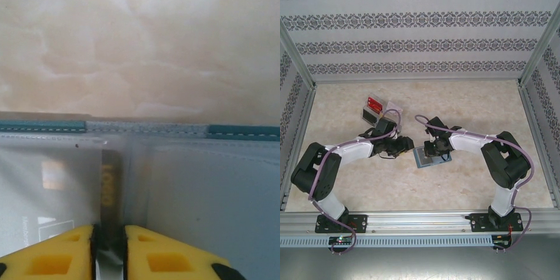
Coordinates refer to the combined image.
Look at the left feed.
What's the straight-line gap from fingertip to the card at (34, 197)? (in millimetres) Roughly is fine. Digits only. 34
